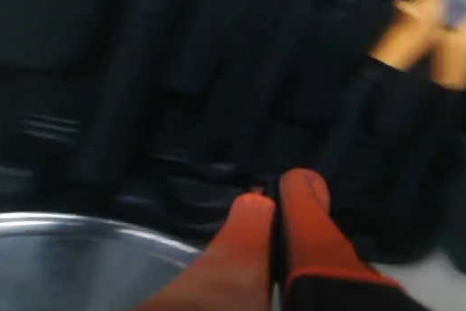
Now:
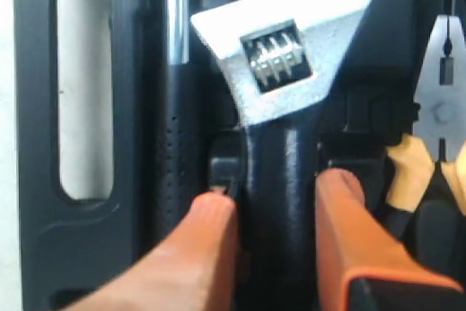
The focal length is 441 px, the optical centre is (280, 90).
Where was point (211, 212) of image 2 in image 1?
on the gripper
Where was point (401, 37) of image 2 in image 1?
out of view
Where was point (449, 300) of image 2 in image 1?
on the gripper
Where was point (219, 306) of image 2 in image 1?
on the gripper
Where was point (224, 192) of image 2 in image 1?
on the gripper
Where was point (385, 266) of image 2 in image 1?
on the gripper
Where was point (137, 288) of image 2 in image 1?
on the gripper
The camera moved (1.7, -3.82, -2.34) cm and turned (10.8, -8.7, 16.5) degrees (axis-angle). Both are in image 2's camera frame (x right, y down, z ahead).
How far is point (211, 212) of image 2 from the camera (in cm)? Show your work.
Match in image 1: it moves with the camera, so can't triangulate
Depth: about 9.3 cm
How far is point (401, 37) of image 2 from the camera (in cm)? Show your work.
Match in image 1: out of view, so can't triangulate
Depth: about 17.8 cm
